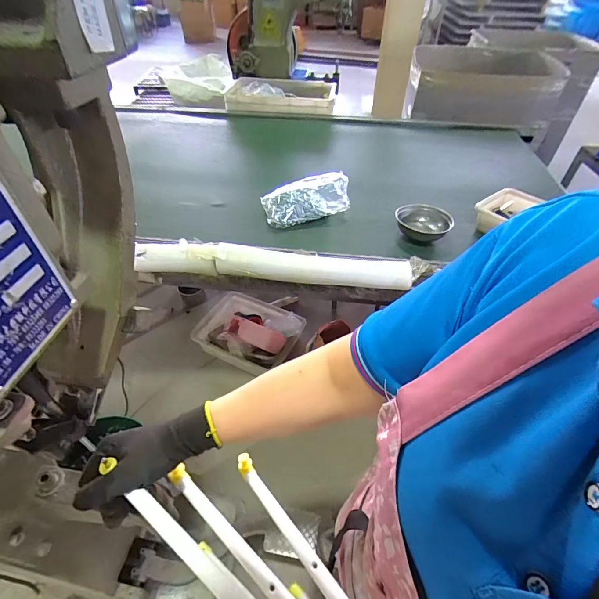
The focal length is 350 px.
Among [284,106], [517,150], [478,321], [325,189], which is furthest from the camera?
[284,106]

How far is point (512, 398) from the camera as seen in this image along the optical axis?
190 millimetres

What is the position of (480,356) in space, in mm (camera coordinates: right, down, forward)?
(110, 35, 212)

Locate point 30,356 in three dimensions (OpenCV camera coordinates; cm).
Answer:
(-15.1, 3.2, 19.6)

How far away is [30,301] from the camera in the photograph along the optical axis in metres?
0.191

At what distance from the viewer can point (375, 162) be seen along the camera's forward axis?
1.557 meters

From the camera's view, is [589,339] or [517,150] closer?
[589,339]

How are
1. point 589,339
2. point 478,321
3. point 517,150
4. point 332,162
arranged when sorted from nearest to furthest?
point 589,339, point 478,321, point 332,162, point 517,150

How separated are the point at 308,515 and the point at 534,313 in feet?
3.649

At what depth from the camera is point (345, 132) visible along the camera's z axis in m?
1.629

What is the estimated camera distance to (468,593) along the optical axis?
0.556 ft

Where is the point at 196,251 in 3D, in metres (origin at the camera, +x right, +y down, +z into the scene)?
(-0.266, -0.124, 0.905)

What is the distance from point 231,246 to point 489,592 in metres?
0.857

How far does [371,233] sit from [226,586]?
0.949 meters

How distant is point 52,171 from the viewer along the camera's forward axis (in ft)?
0.747

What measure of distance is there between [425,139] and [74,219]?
5.487 feet

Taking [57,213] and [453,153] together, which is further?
[453,153]

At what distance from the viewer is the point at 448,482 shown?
0.191 metres

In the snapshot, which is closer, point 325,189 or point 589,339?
point 589,339

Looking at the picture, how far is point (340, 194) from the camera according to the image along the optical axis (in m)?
1.110

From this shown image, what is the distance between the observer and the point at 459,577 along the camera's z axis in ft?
0.570

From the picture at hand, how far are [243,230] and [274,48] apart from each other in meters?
1.835
